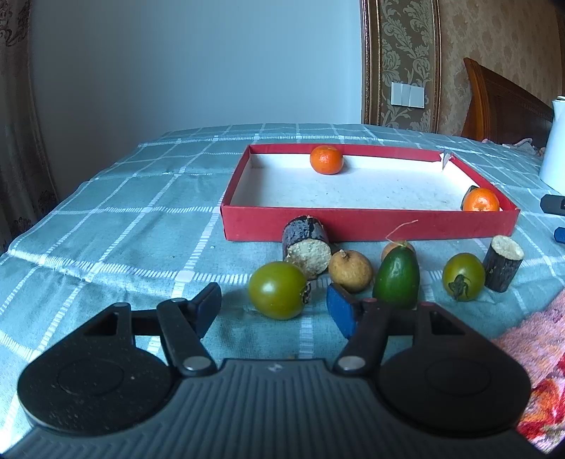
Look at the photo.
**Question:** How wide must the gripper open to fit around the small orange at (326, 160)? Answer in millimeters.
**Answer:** 44 mm

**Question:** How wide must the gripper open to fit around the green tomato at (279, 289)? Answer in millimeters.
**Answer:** 34 mm

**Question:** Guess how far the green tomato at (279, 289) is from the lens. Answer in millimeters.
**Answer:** 141 mm

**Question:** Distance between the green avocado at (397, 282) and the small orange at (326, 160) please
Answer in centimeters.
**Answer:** 21 cm

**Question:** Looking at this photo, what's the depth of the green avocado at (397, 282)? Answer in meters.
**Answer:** 0.15 m

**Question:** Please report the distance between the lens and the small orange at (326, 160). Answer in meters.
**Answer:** 0.32 m

